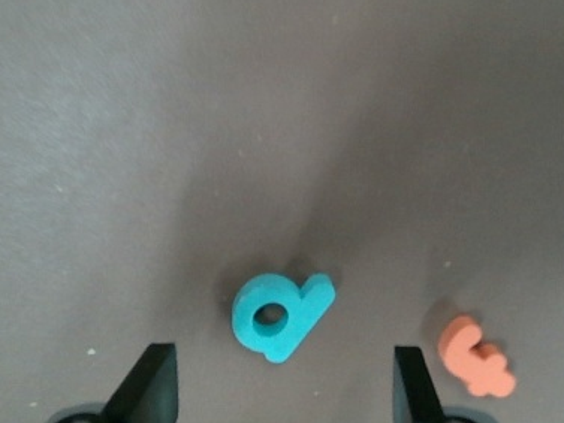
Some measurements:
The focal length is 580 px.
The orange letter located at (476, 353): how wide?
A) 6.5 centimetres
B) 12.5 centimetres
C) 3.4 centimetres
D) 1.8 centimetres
D)
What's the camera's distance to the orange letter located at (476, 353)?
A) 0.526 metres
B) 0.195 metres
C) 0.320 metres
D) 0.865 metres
B)
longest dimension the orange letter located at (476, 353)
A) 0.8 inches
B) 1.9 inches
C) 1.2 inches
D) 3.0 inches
C)
